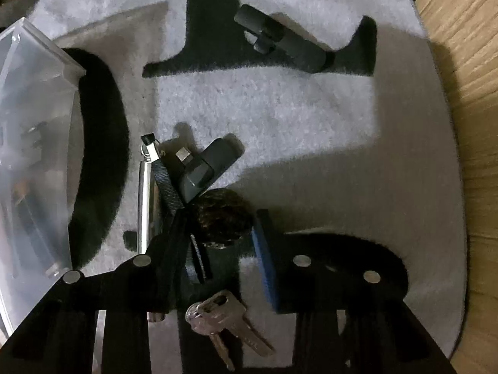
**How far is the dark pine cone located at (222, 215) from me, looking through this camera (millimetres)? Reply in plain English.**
The dark pine cone located at (222, 215) is at a depth of 117 millimetres.

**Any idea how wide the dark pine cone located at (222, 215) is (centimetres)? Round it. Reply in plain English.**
The real width of the dark pine cone located at (222, 215) is roughly 3 centimetres.

